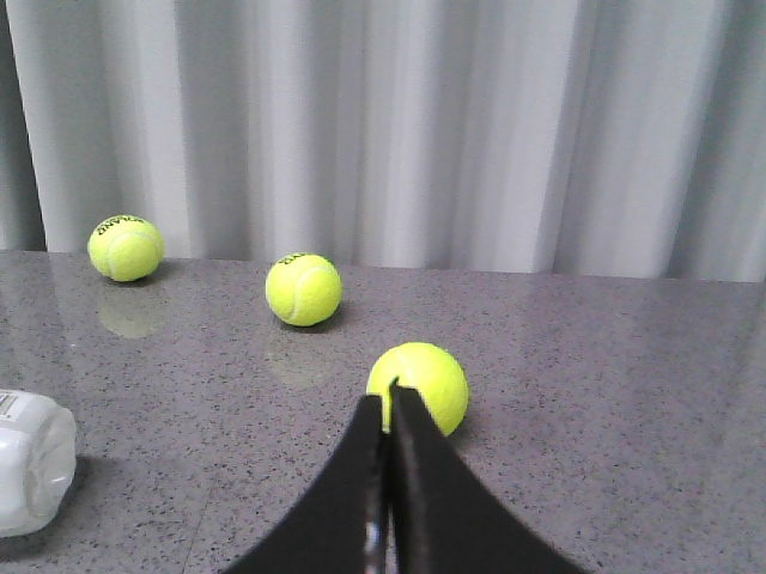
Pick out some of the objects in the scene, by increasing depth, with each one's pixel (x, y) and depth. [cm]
white cylindrical object: [37, 434], 29.9 cm
yellow tennis ball: [439, 379], 37.5 cm
yellow tennis ball: [302, 288], 50.8 cm
yellow tennis ball: [121, 248], 57.2 cm

